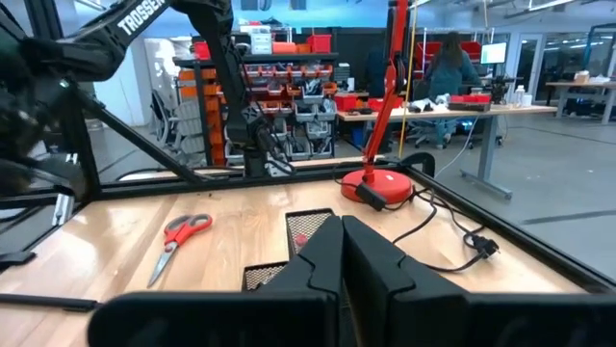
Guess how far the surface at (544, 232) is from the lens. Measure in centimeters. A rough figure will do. Close to 225 cm.
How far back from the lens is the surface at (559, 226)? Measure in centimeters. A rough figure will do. Roughly 232 cm.
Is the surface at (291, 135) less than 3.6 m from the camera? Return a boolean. true
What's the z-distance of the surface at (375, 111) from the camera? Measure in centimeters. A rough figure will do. 256 cm.
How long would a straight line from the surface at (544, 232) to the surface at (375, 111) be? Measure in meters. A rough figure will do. approx 1.54 m
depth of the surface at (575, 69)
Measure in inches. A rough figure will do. The camera is 197 in from the surface at (575, 69).
